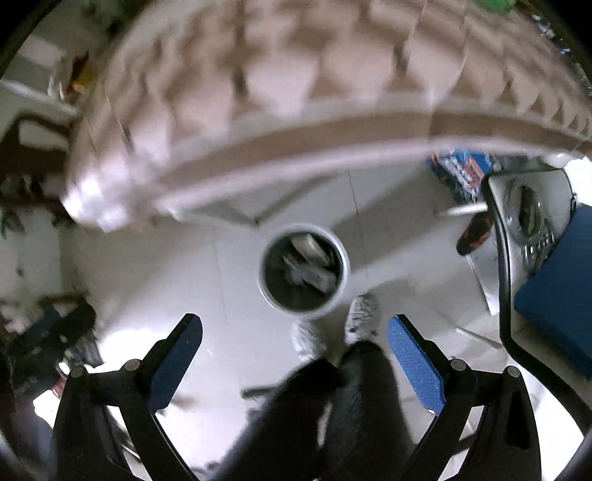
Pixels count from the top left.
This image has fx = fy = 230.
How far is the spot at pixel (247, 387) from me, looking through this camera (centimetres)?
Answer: 90.9 centimetres
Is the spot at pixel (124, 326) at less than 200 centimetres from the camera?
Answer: yes
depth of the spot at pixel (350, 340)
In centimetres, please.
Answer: 75.1 centimetres
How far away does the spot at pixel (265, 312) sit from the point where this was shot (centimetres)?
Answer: 89.2 centimetres
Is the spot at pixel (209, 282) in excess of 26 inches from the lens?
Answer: yes
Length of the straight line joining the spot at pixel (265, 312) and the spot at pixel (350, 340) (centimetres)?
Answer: 35.1 centimetres
